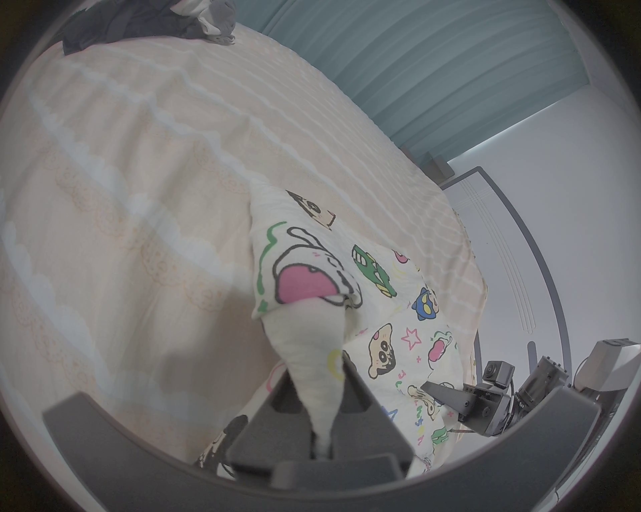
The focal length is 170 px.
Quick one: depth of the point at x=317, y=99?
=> The camera is 0.35 meters from the point at x=317, y=99.
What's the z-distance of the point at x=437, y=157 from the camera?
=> Depth: 1.21 meters.
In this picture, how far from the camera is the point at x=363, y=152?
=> 0.37 meters, roughly.
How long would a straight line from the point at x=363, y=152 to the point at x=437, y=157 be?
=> Around 1.40 meters, point to point.
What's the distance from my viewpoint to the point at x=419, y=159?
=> I'd say 1.32 meters.
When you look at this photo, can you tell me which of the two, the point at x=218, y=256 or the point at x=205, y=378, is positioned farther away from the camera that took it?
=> It would be the point at x=218, y=256.
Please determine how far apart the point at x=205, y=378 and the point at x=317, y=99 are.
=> roughly 0.55 meters
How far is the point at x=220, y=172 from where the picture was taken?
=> 0.11 meters, roughly.
